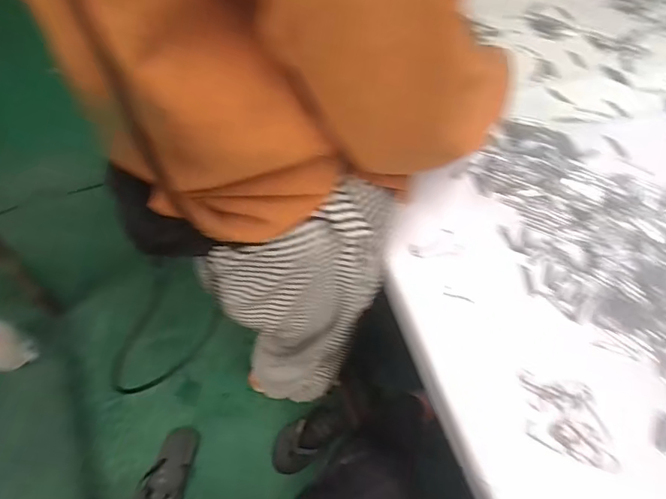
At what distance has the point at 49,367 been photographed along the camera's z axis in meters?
1.28

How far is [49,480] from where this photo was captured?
46.24 inches

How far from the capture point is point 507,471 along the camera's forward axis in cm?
44.8

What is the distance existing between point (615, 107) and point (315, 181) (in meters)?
0.54

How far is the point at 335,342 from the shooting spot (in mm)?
728

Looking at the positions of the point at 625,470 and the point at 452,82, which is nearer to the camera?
the point at 452,82

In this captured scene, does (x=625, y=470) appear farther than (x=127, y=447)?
No

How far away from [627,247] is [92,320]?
1.26 m

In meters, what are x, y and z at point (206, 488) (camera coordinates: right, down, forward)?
(-0.298, 0.563, 1.204)

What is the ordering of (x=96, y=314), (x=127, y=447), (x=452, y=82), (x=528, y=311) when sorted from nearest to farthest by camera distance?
(x=452, y=82)
(x=528, y=311)
(x=127, y=447)
(x=96, y=314)

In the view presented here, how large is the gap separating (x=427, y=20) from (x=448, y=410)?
1.196 ft

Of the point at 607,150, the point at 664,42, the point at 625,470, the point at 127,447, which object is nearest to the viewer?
the point at 625,470

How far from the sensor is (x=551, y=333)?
1.690 ft

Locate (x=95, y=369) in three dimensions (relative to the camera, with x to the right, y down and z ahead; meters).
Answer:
(-0.608, 0.306, 1.293)

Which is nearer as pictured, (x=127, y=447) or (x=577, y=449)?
(x=577, y=449)

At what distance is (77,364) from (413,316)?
43.18 inches

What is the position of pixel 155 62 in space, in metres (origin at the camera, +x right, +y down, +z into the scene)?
(-0.092, -0.097, 0.255)

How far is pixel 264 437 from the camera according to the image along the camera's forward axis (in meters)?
1.25

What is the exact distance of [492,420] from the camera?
0.47 metres

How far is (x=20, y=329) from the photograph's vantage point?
129.7 cm

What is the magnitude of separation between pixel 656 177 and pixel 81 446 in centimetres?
129.9

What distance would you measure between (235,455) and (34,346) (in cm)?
58.8

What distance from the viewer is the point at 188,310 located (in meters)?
1.32
